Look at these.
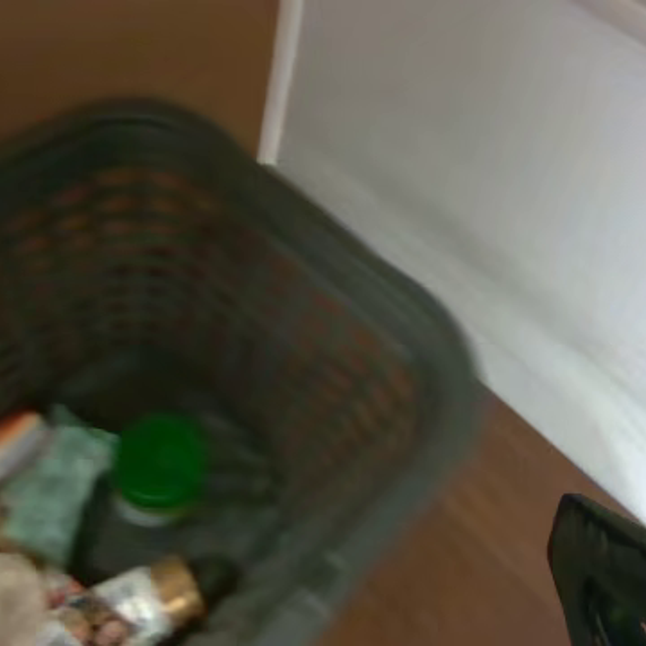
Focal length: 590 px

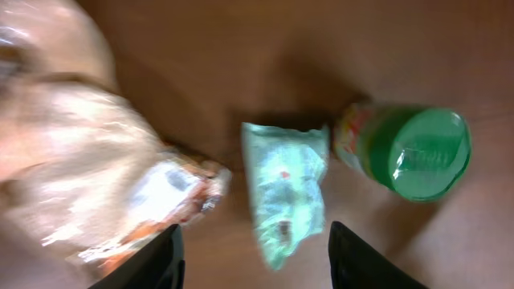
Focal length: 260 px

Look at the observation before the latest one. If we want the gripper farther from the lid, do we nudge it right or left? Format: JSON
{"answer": "right"}
